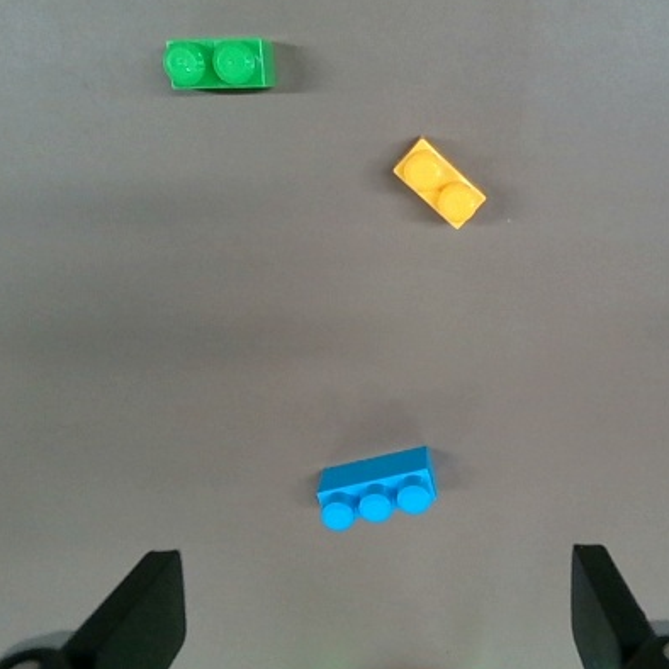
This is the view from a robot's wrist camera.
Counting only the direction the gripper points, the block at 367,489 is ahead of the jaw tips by 14.2 in.
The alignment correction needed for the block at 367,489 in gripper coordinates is 1.4 in left and 4.5 in down.
